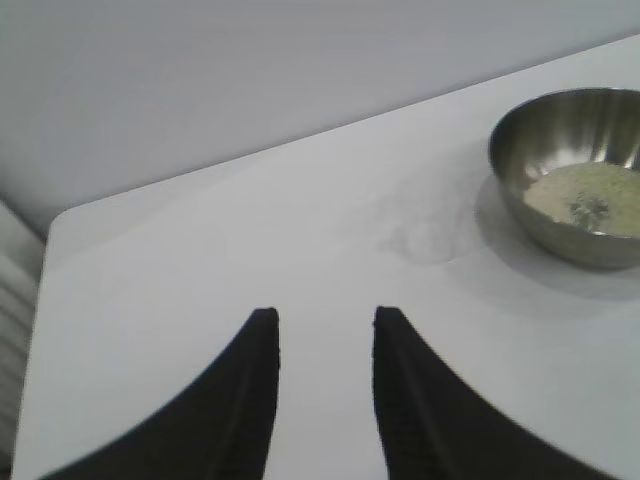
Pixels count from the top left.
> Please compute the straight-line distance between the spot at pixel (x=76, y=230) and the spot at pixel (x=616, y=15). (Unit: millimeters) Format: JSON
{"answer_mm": 793}
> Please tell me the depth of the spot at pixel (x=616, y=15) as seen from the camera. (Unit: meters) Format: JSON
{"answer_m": 0.74}
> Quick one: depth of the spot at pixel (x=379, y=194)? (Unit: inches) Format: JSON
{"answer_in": 24}
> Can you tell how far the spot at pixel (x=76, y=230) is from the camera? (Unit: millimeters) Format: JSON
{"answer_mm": 666}
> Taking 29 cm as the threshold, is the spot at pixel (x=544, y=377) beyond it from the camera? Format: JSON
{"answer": true}
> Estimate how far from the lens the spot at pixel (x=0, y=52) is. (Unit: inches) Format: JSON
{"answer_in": 22}
